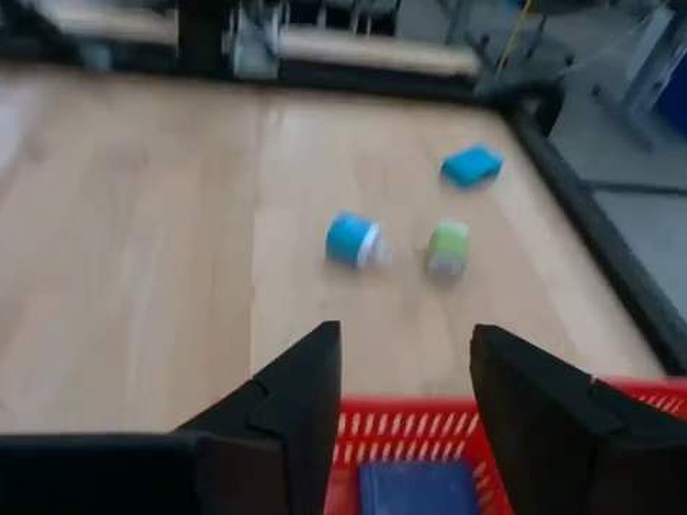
Looking at the image, does the light blue cylinder at (352,239) sit to the right of the end effector? No.
Looking at the image, does the small green block at (447,248) sit to the right of the end effector? Yes.
How far in front of the end effector tip, along its axis, is the small green block at (447,248)? Reply in plain English. 23.9 cm or so.
